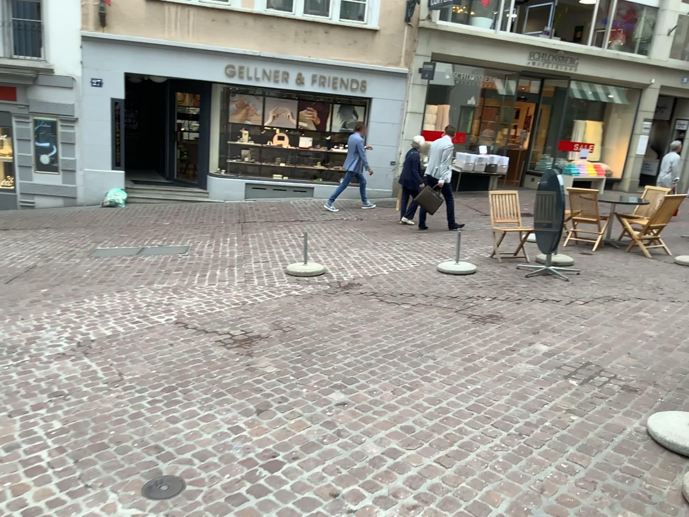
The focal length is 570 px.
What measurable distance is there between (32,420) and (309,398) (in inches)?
59.8

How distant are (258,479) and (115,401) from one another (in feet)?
4.07

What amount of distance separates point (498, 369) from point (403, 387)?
761 mm

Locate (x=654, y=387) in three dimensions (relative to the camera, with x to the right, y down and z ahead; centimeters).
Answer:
(202, 82, 365)

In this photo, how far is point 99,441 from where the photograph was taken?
289 centimetres

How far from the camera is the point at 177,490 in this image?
8.19ft

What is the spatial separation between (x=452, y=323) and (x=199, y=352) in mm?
2119

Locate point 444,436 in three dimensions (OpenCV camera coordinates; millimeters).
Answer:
(549, 927, 2984)

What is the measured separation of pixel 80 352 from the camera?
13.6ft

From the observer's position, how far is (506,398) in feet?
11.3

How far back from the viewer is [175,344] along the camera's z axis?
434 centimetres

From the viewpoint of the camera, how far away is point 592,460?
2.78m

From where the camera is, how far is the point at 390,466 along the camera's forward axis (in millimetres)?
2703

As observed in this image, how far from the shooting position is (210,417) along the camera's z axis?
3168 mm

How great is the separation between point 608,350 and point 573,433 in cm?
152

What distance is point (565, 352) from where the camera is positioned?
167 inches

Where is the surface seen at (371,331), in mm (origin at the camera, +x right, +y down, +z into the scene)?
(264, 589, 4648)
